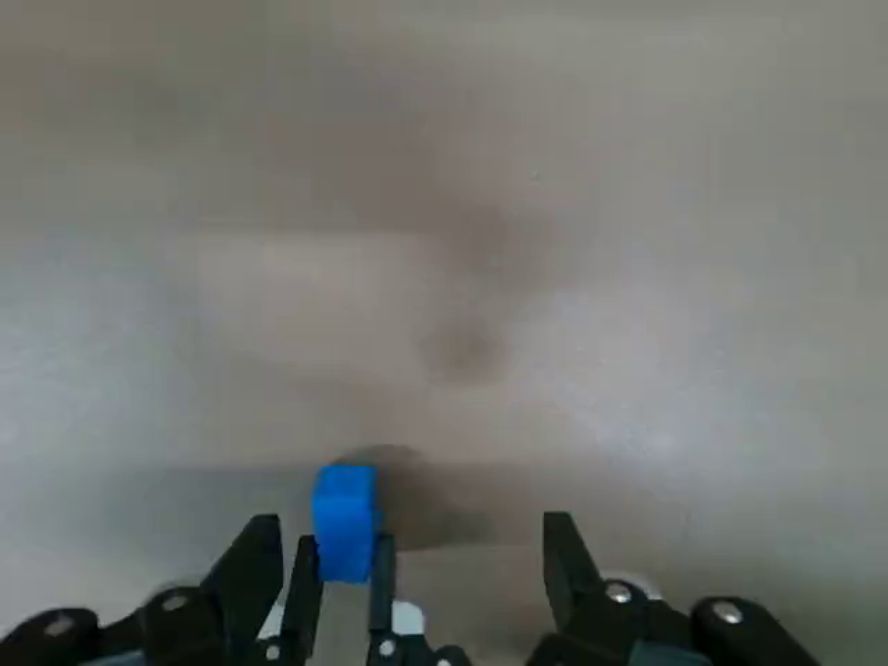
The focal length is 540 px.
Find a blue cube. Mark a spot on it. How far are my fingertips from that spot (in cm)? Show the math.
Where the fingertips would meet: at (416, 523), depth ≈ 15.6 cm
Blue cube: at (343, 498), depth ≈ 16.9 cm
Forward = object depth - fingertip depth = 16.9 - 15.6 = 1.3 cm
Right of the fingertips ≈ -2.4 cm
Down from the fingertips ≈ -0.3 cm
Distance = √(forward² + right² + down²) = √(1.3² + (-2.4)² + (-0.3)²) = 2.7 cm
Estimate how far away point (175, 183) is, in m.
0.163
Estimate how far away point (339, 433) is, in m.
0.193
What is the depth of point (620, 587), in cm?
10.0
